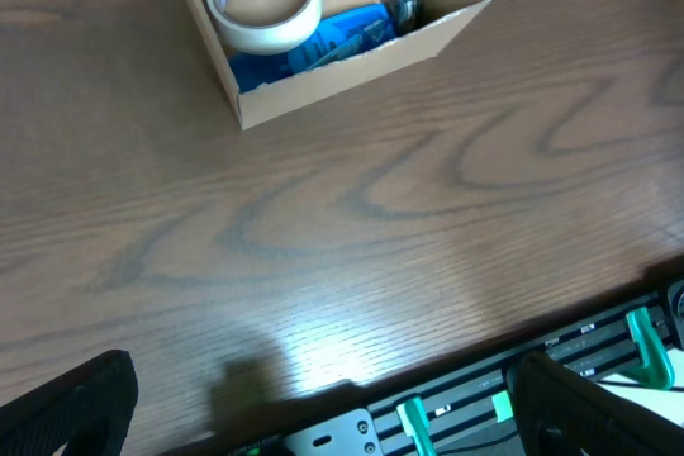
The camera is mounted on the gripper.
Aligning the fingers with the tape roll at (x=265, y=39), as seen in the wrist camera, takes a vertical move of 65 millimetres up.
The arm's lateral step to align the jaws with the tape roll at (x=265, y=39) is 43 millimetres to the left.
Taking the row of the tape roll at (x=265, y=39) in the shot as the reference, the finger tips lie below it.
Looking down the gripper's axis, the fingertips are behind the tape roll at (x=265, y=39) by 274 millimetres.
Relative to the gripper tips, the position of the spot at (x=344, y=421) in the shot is lower.
